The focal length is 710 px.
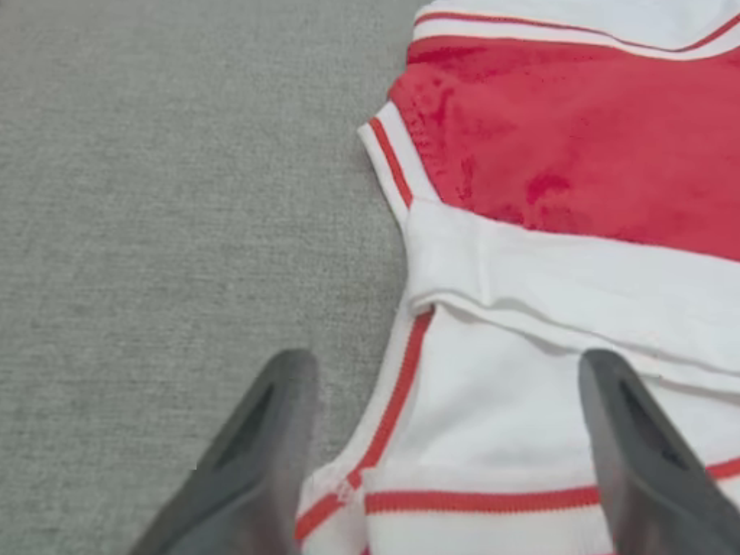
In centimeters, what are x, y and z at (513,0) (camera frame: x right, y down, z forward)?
(6.1, -11.6, 29.7)

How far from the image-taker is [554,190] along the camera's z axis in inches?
8.22

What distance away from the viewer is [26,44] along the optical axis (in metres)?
0.30

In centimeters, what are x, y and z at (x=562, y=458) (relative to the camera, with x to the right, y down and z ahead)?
(3.8, 3.6, 13.4)

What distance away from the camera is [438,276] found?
156mm

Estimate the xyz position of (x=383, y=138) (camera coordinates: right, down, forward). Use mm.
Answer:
(5, -44, 227)

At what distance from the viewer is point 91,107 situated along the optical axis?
26.0 cm

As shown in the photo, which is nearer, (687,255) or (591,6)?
(687,255)

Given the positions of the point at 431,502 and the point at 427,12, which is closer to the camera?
the point at 431,502

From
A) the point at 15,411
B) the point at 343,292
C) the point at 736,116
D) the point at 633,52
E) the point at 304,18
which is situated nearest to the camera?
the point at 15,411

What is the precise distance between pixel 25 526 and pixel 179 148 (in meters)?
0.13

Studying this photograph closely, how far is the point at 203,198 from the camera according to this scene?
0.22 m

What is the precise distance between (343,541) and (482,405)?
0.04 m

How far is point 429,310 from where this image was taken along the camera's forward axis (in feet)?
0.52

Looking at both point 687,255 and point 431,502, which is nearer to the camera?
point 431,502

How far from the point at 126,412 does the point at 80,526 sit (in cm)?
2.7

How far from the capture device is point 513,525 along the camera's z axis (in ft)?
0.41

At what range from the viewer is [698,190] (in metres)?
0.21

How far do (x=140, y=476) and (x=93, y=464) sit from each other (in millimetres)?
11

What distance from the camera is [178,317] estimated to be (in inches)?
7.31

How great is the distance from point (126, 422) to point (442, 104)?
142 millimetres

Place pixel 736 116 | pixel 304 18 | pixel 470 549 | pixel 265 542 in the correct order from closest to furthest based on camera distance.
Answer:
pixel 265 542 → pixel 470 549 → pixel 736 116 → pixel 304 18

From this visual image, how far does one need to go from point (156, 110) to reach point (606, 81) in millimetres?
159
